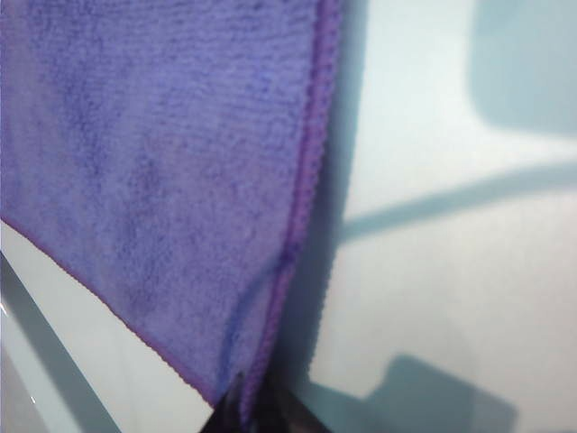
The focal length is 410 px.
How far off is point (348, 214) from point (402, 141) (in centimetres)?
1.9

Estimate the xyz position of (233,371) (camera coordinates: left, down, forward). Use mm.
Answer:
(16, 41, 108)

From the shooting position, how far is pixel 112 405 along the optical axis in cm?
18.6

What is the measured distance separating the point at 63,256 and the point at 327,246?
0.128 m

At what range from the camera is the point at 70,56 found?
128mm

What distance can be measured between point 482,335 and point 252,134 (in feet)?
0.192

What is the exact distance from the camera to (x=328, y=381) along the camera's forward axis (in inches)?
3.74

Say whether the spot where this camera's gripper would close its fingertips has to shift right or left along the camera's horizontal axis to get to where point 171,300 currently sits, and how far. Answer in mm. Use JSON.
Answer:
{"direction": "left", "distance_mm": 27}

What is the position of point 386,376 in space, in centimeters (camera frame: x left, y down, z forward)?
(-1.9, 3.3, 8.3)

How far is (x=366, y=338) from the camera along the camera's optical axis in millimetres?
85

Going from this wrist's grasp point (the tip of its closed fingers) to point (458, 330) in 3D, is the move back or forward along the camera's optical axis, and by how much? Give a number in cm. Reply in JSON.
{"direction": "back", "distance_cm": 2.5}

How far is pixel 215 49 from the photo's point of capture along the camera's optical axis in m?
0.091

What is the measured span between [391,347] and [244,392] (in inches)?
1.28

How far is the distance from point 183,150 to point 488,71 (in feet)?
0.231

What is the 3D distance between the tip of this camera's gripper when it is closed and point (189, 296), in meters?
0.031

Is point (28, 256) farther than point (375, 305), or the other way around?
point (28, 256)

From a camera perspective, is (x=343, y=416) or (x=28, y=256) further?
(x=28, y=256)

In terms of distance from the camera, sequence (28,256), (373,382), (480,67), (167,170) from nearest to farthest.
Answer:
(480,67)
(373,382)
(167,170)
(28,256)

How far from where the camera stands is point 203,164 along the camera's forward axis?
0.100 metres

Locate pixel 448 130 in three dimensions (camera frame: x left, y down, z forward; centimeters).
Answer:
(-2.5, -1.4, 6.6)

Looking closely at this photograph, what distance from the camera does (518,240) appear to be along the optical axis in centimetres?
6.2

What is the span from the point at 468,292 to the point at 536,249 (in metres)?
0.013

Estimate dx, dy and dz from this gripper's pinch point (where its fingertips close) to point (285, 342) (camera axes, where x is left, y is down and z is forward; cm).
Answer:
(-0.7, -0.5, 0.7)

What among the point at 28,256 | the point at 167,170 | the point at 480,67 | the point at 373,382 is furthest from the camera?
the point at 28,256

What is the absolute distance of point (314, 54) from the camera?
3.07 inches

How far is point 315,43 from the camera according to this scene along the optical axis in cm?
7.7

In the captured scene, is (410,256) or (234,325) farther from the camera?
(234,325)
